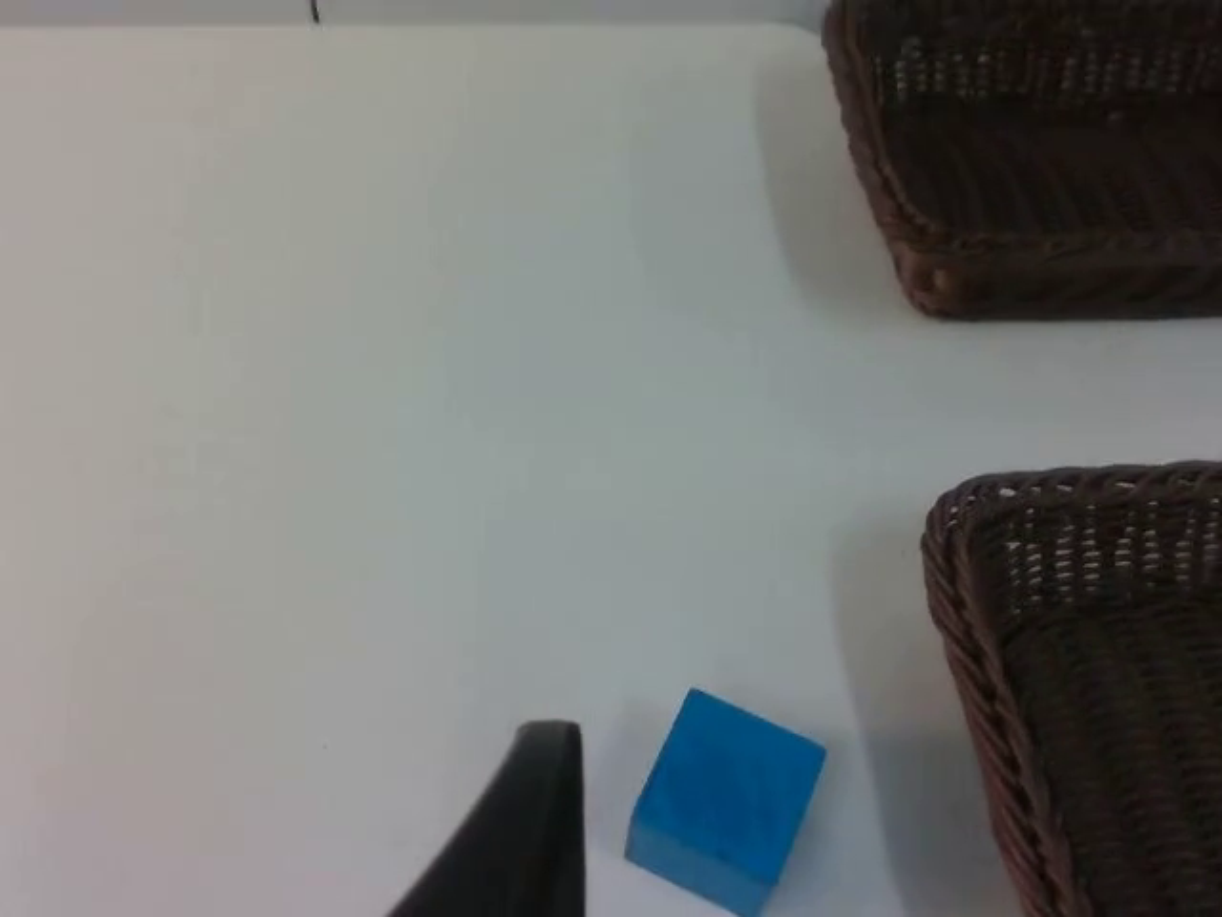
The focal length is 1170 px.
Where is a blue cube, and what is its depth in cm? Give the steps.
Position in the image: (728, 799)
Endpoints: (651, 772), (795, 837)
Span in pixels = sqrt((795 - 651)**2 + (837 - 772)**2) = 158 px
Real span ~ 4.8 cm
Depth = focal length * real span / span in pixels = 1170 * 4.8 / 158 = 35.5 cm
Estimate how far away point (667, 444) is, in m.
0.507
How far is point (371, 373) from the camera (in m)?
0.522
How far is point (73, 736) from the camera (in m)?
0.420
